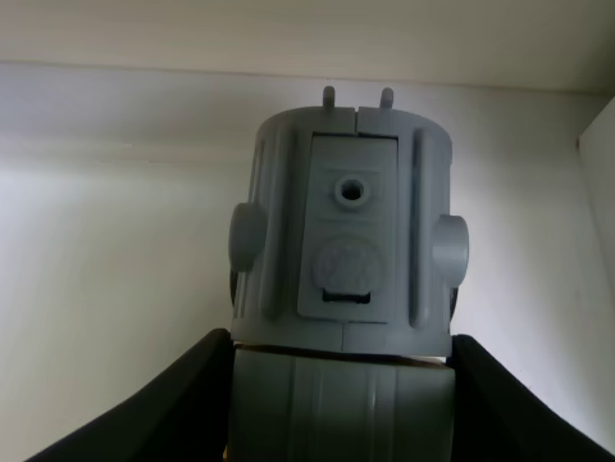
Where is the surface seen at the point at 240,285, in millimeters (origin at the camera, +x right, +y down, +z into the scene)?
(-14, 11, 87)

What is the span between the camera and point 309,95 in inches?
7.58

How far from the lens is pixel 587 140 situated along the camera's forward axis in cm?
17.9

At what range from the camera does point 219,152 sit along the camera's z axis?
182 millimetres

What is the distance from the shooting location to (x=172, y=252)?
0.162m

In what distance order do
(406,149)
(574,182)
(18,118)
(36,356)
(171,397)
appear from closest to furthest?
1. (171,397)
2. (406,149)
3. (36,356)
4. (574,182)
5. (18,118)

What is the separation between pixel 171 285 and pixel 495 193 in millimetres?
134

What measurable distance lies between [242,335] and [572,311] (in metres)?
0.129

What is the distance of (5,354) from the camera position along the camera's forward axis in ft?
0.479

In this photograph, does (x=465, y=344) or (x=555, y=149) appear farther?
(x=555, y=149)

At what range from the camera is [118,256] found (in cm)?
16.2

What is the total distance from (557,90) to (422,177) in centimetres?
14.9

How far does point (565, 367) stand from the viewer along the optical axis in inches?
5.50

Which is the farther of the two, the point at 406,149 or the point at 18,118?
the point at 18,118

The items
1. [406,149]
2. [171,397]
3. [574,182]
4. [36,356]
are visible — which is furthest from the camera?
[574,182]

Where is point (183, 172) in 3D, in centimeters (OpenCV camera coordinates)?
(-5.2, -2.5, 17.8)

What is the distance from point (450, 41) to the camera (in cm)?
16.9

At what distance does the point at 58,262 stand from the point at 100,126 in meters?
0.066

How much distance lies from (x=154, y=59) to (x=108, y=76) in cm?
2.8

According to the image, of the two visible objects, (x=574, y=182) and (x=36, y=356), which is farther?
(x=574, y=182)

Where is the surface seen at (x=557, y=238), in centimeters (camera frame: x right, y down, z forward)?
(9.9, 0.3, 16.1)

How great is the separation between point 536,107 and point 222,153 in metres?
0.145

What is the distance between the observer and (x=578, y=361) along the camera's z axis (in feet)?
0.461
